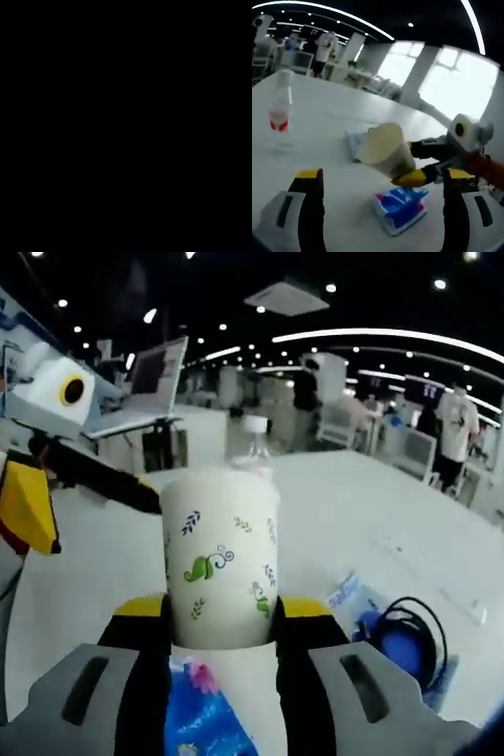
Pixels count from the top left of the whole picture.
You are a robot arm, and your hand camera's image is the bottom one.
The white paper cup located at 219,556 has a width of 5.2 cm.
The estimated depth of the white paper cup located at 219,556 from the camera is 8.9 cm.
